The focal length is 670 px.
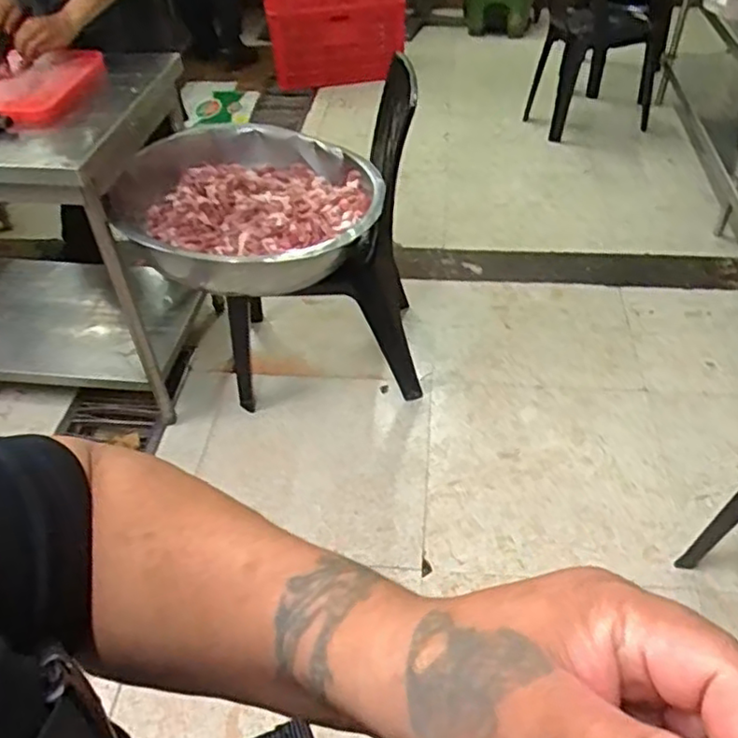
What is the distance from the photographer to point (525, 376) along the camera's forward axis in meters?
1.914

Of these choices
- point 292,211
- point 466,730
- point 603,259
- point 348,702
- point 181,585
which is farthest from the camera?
point 603,259

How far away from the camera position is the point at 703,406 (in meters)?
1.843

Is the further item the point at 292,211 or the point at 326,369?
the point at 326,369

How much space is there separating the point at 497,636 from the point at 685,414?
1.828 meters

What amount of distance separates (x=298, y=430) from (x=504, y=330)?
0.754m

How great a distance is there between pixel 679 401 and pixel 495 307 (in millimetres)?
617

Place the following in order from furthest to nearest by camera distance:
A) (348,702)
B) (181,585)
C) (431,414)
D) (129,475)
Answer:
(431,414) → (129,475) → (181,585) → (348,702)

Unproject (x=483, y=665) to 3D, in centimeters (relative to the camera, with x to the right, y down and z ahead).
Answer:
(3.4, 8.9, 20.1)

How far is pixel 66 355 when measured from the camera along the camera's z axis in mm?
1807

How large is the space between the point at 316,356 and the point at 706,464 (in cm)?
113.0

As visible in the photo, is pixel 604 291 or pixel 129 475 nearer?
pixel 129 475

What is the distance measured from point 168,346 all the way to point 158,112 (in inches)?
23.46

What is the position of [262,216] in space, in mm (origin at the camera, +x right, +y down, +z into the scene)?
(-246, -354, 1547)

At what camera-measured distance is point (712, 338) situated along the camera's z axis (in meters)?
1.976

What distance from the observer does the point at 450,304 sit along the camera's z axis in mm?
2167

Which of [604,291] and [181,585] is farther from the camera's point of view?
[604,291]

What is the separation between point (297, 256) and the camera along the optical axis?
1381mm

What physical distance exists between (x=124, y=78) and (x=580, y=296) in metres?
1.486

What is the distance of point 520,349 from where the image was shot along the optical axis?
2.048m

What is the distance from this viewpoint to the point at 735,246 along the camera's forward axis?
95.26 inches

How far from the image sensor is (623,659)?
0.195 m

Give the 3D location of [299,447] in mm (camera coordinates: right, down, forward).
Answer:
(-184, 206, 1763)
